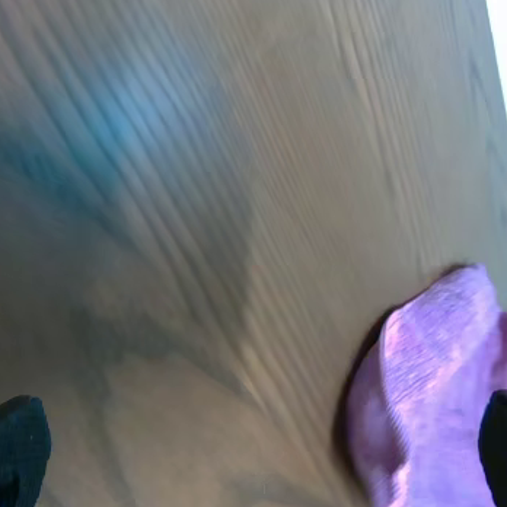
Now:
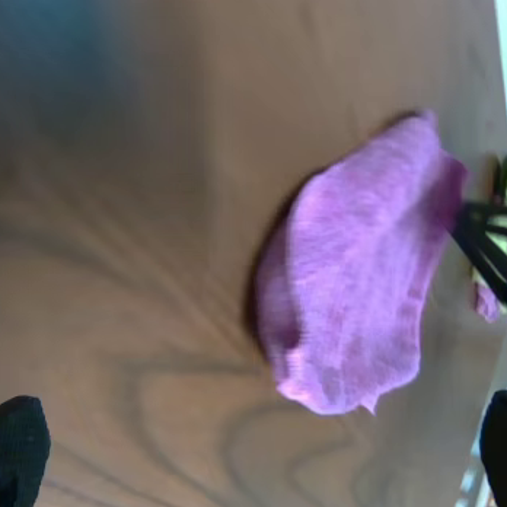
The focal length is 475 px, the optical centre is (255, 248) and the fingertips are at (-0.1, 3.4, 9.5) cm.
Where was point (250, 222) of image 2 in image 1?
[343, 352]
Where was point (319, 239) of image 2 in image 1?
[403, 370]
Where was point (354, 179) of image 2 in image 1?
[428, 317]
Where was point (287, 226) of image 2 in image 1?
[376, 355]
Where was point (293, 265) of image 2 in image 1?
[385, 391]
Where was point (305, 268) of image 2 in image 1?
[393, 397]
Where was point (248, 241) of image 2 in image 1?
[339, 370]
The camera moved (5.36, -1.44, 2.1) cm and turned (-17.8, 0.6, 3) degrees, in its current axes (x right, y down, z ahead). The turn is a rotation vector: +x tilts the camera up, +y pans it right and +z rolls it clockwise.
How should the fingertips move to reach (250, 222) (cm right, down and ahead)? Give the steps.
In image 1: (343, 352)
Lens distortion: small
Corrected for the turn = (343, 352) rotated by (17.8, -0.6, -3) degrees = (338, 198)
Parallax in x = 338 - 250 = 88 px
Pixels from centre = 338 - 255 = 83 px
Depth = (focal length * move right - pixels from centre * move ahead) / parallax = (475 * 5.36 - 83 * 2.1) / 88 = (2546 - 174.3) / 88 = 2371.7 / 88 = 27.0 cm
Right of the camera = (x - centre x) * depth / focal length = (250 - 255) * 27.0 / 475 = -0.3 cm
Down from the camera = (y - centre y) * depth / focal length = (222 - 248) * 27.0 / 475 = -1.5 cm
From the fingertips = (right, down, depth) - fingertips = (-0.3, -1.5, 27.0) - (-0.1, 3.4, 9.5) = (-0.2, -4.9, 17.5) cm
Between the fingers? no
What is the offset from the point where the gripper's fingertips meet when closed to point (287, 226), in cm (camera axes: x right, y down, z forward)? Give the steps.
In image 1: (376, 355)
Lens distortion: small
Corrected for the turn = (376, 355) rotated by (17.8, -0.6, -3) degrees = (370, 199)
Parallax in x = 370 - 287 = 83 px
Pixels from centre = 370 - 255 = 115 px
Depth = (focal length * move right - pixels from centre * move ahead) / parallax = (475 * 5.36 - 115 * 2.1) / 83 = (2546 - 241.5) / 83 = 2304.5 / 83 = 27.8 cm
Right of the camera = (x - centre x) * depth / focal length = (287 - 255) * 27.8 / 475 = 1.9 cm
Down from the camera = (y - centre y) * depth / focal length = (226 - 248) * 27.8 / 475 = -1.3 cm
From the fingertips = (right, down, depth) - fingertips = (1.9, -1.3, 27.8) - (-0.1, 3.4, 9.5) = (2.0, -4.7, 18.3) cm
Between the fingers? no
